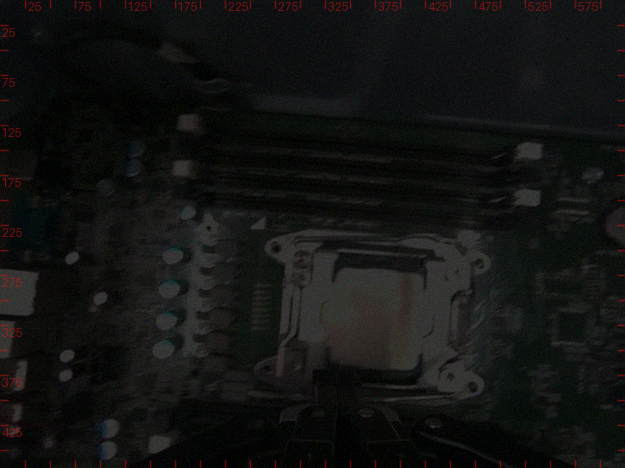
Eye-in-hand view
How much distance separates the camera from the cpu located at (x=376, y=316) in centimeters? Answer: approx. 17.1 centimetres
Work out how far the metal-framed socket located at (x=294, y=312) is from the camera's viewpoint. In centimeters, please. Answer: approx. 17.4 centimetres
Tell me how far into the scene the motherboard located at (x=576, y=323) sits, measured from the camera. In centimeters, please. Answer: approx. 18.0 centimetres
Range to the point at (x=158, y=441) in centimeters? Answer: approx. 15.7 centimetres
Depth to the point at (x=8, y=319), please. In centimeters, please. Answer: approx. 15.1 centimetres
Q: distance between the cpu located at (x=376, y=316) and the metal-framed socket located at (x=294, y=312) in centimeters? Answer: approx. 3.7 centimetres
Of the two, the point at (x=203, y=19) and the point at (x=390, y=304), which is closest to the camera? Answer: the point at (x=203, y=19)
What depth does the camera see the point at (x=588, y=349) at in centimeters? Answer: approx. 18.0 centimetres
